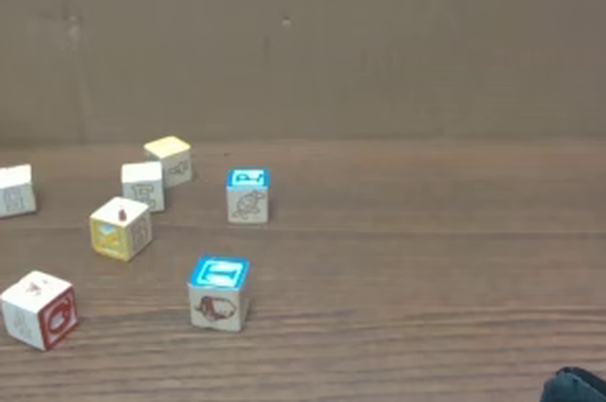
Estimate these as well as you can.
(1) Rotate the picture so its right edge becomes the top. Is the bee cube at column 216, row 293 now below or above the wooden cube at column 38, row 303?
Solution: above
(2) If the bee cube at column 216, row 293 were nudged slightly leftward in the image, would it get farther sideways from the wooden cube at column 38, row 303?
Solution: no
